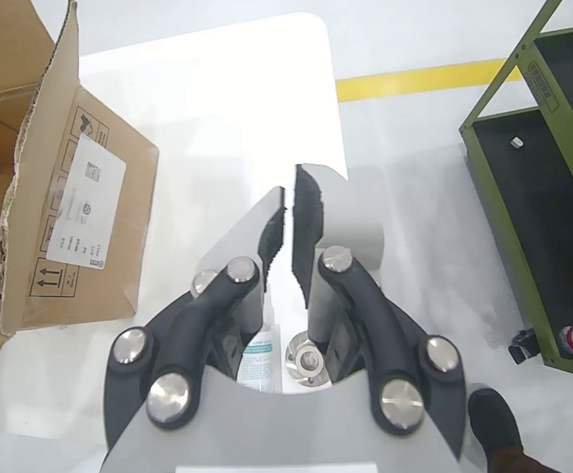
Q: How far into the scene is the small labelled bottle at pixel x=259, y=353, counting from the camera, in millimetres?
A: approx. 339 millimetres
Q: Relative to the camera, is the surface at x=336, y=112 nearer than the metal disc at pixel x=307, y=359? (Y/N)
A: N
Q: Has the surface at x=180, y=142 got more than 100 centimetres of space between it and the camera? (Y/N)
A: N
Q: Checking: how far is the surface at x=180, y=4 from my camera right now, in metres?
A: approx. 1.28 metres
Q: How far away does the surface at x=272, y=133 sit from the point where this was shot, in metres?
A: approx. 0.42 metres
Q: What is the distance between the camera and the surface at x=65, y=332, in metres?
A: approx. 0.42 metres
